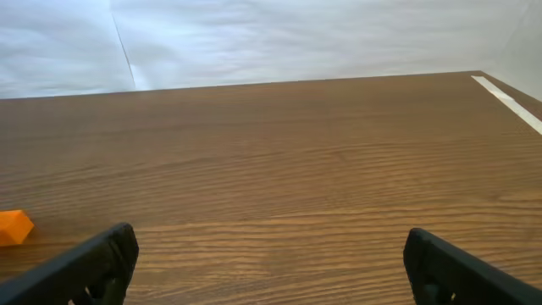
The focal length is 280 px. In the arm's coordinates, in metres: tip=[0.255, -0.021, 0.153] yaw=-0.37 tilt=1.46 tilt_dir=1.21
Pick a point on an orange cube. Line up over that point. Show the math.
Orange cube: pixel (15, 228)
Spot straight below the gripper: below the image
Offset right in the image ≈ -0.278 m
Offset up in the image ≈ 0.127 m
Image right, in the arm's axes = (cos(yaw), sin(yaw)) = (cos(-0.37), sin(-0.37)) = (0.932, -0.362)
Image up, in the arm's axes = (-sin(yaw), cos(yaw)) = (0.362, 0.932)
Move = offset right · image right + offset up · image up = -0.278 · (0.932, -0.362) + 0.127 · (0.362, 0.932) = (-0.213, 0.219) m
New position = tip + move = (0.255, -0.021) + (-0.213, 0.219) = (0.042, 0.198) m
Distance to move = √((-0.213)² + 0.219²) = 0.305 m
Lined up to begin with (within 0.02 m)? 0.305 ≥ 0.02, so no
